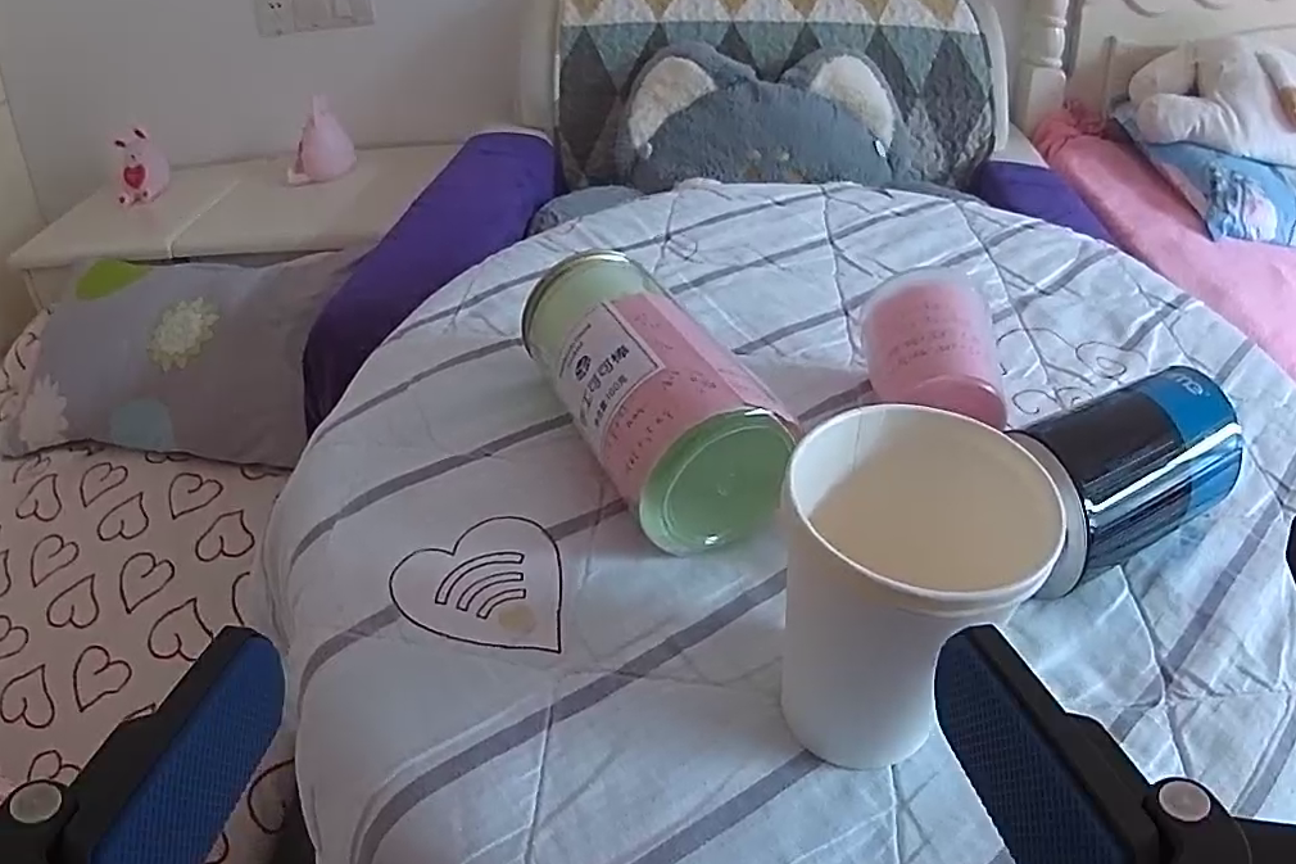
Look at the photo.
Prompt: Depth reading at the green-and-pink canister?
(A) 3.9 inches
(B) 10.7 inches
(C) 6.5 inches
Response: (B)

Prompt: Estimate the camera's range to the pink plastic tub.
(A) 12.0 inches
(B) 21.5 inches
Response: (A)

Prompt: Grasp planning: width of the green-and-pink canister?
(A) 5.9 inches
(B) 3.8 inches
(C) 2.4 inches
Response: (C)

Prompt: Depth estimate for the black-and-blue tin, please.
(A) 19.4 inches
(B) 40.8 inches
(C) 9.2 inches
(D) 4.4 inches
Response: (C)

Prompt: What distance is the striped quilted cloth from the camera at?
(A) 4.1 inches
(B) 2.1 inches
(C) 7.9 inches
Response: (C)

